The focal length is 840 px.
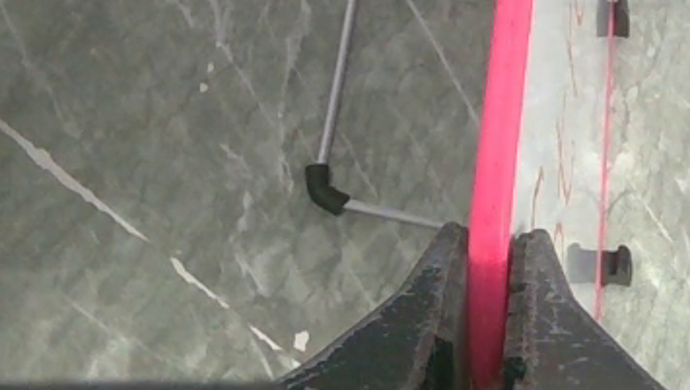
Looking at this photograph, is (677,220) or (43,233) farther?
(677,220)

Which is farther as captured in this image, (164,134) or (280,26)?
(280,26)

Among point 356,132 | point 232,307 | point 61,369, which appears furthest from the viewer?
point 356,132

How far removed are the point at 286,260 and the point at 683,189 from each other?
0.817ft

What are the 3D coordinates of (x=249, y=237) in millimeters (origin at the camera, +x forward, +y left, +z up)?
(383, 39, -18)

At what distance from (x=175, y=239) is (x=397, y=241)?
9.9cm

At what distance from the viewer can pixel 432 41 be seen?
0.449m

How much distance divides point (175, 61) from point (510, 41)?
28.4 cm

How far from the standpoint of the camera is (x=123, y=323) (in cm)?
35.6

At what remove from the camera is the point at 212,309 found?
1.208 feet

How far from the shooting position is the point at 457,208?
0.423 metres

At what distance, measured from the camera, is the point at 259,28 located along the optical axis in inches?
16.39

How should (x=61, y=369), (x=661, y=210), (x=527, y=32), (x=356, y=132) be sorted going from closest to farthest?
1. (x=527, y=32)
2. (x=61, y=369)
3. (x=356, y=132)
4. (x=661, y=210)

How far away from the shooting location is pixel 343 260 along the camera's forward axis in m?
0.393

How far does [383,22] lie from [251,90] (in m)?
0.083

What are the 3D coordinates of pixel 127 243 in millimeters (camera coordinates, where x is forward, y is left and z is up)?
(366, 84, -19)

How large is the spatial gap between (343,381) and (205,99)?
0.323 m

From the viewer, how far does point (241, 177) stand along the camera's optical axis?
0.390 m

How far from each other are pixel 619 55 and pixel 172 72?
265 mm

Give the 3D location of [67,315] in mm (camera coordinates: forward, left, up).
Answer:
(351, 102, -45)

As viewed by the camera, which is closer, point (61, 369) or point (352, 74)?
point (61, 369)

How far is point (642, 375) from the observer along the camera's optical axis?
81 millimetres

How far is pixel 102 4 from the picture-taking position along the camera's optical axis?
1.294 ft
